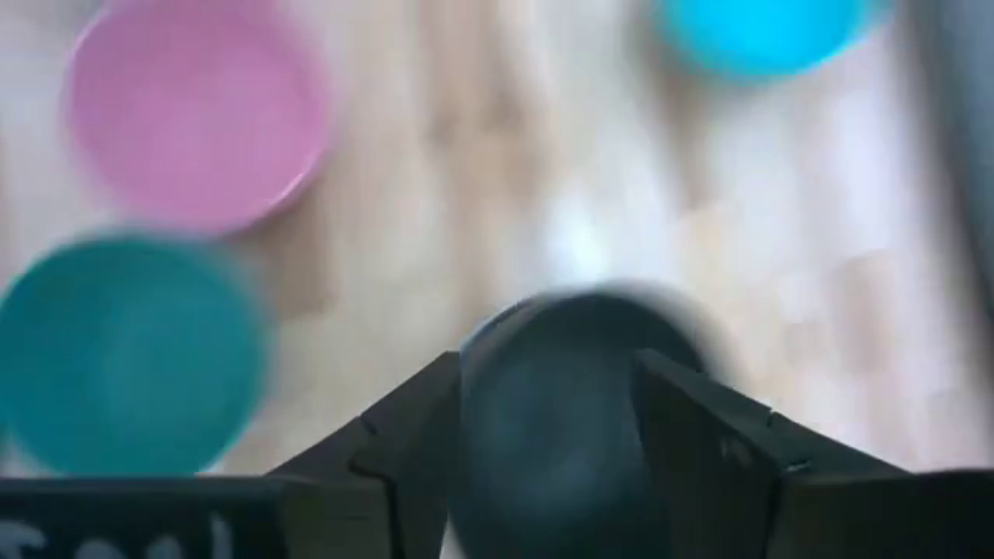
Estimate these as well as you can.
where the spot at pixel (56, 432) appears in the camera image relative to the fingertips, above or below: Below
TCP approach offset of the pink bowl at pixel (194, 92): 26.0 cm
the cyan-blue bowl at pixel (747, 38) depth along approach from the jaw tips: 32.9 cm
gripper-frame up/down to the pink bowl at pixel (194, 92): 5.7 cm up
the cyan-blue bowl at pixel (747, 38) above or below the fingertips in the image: Above
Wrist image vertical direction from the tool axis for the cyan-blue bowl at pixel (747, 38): Up
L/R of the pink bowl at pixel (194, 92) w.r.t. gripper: Left
